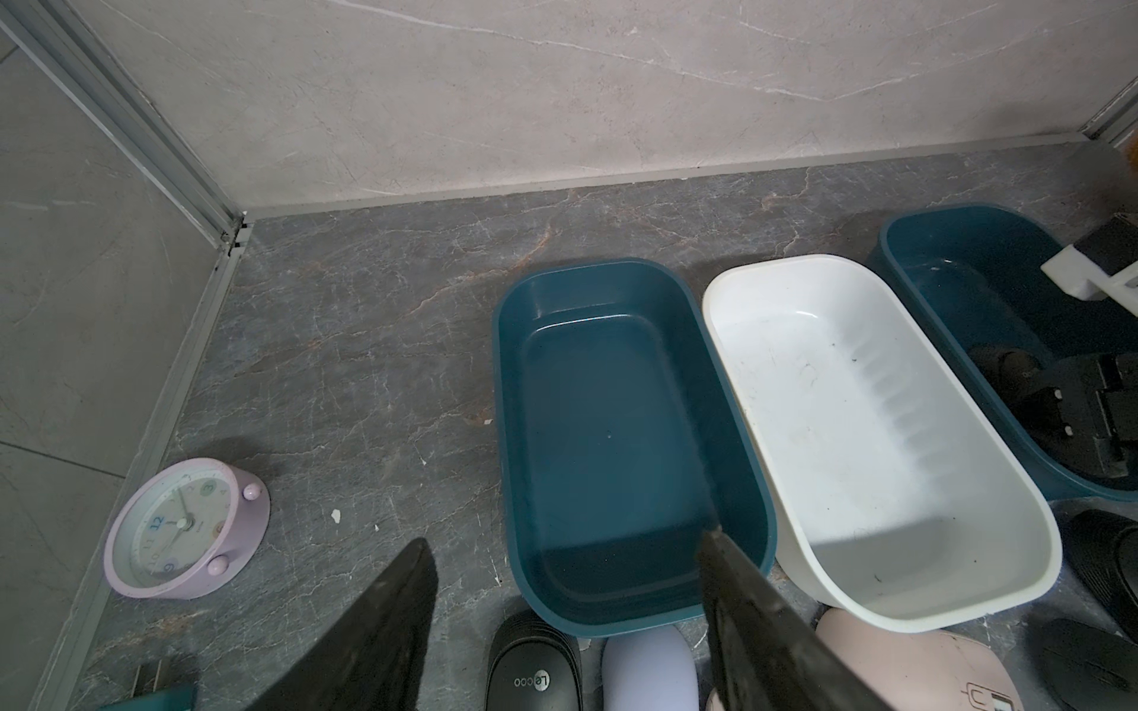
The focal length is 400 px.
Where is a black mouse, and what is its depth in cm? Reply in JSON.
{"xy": [533, 666], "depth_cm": 23.6}
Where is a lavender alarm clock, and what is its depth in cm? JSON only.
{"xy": [179, 543], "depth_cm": 27.7}
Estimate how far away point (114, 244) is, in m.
0.376
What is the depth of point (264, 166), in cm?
45.4
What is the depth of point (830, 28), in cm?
42.6
